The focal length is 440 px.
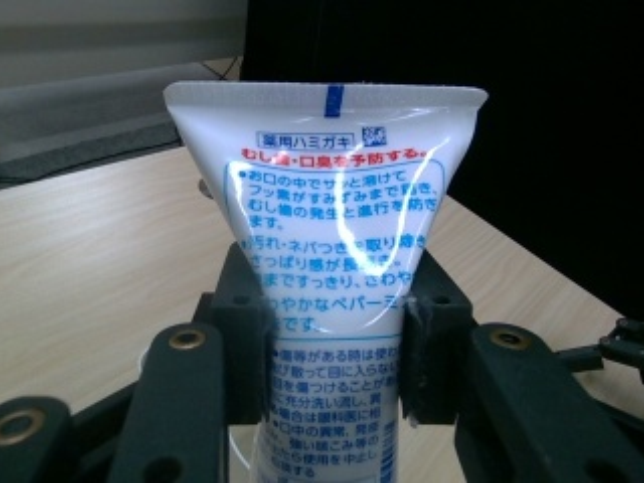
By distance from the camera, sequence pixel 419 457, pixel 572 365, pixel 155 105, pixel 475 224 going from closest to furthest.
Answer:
1. pixel 419 457
2. pixel 572 365
3. pixel 475 224
4. pixel 155 105

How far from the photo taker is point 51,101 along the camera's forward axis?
158.8cm

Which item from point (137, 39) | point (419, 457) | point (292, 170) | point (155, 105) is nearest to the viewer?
point (292, 170)

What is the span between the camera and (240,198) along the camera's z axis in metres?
0.083

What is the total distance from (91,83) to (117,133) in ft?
0.969

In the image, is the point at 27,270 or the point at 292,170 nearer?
the point at 292,170

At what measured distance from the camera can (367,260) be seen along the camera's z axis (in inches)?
3.30

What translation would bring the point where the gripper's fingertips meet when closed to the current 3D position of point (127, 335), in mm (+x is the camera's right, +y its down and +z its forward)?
(-140, 61, 192)

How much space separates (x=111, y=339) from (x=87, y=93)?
68.43 inches

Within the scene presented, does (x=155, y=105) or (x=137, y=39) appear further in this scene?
(x=155, y=105)

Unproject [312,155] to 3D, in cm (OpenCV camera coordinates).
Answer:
(-0.2, -1.6, 8.3)

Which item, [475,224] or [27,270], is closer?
[27,270]

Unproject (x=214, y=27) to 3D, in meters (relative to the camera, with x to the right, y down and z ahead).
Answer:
(-0.420, -0.837, 1.666)

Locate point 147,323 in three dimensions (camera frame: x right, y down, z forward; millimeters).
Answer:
(-131, 61, 318)

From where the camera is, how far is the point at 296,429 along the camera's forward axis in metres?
0.084

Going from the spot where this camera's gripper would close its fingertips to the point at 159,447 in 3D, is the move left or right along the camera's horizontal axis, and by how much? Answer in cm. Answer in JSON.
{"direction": "left", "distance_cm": 1.8}

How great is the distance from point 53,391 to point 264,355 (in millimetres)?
254

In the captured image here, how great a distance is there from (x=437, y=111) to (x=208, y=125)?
0.146 ft

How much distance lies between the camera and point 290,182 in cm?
8.2

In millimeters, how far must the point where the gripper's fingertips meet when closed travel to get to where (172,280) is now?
270

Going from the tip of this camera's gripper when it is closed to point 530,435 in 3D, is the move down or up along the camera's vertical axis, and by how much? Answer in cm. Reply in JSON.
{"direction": "down", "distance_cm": 1.6}

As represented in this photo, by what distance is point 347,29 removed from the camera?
3.626 feet

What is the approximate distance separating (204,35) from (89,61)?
466mm

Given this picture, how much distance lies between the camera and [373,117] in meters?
0.084

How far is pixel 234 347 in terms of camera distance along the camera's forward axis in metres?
0.077

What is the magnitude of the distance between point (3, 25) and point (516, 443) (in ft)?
5.001

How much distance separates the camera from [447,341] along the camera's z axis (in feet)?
0.265
